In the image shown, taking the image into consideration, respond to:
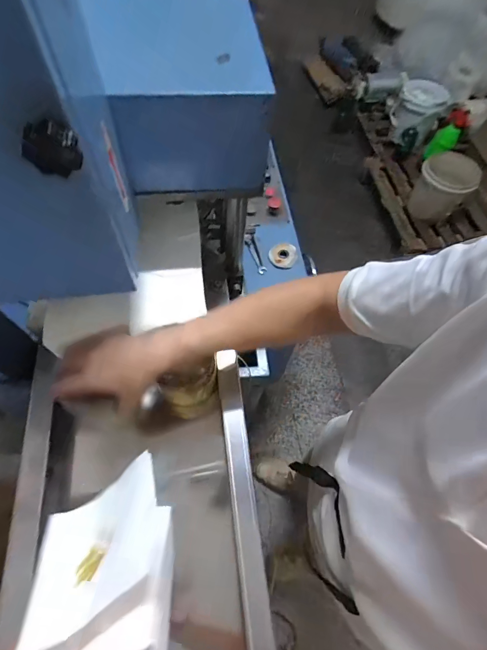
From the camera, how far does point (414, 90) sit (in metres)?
2.162

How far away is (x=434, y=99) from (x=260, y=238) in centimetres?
221.3

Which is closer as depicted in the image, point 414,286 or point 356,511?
point 414,286

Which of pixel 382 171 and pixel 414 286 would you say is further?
pixel 382 171

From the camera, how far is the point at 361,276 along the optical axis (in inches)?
14.86

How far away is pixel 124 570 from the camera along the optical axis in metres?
0.256

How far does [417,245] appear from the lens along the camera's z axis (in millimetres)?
1948

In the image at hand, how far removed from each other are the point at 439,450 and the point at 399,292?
145mm

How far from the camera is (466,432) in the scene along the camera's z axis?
0.858ft

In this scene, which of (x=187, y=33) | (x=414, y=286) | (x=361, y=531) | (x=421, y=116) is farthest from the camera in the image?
(x=421, y=116)

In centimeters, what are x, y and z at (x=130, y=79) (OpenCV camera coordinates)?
(-24.5, -53.1, 73.2)

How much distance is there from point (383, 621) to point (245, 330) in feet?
1.083

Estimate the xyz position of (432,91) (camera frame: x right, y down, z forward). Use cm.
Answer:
(124.9, -154.3, 223.4)

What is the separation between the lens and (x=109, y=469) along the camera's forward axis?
23.11 inches

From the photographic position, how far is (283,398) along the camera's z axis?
5.029ft

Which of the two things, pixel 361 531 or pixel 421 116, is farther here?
pixel 421 116

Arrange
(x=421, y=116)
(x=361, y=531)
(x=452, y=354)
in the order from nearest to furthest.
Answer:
(x=452, y=354) → (x=361, y=531) → (x=421, y=116)

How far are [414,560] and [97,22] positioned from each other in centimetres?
94.2

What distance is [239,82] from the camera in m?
0.643

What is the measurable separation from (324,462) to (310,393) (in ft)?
3.291

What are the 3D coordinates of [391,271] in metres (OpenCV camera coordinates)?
(0.156, -0.057, 0.356)

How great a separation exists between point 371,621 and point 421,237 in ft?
6.685

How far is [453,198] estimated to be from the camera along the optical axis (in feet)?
6.006
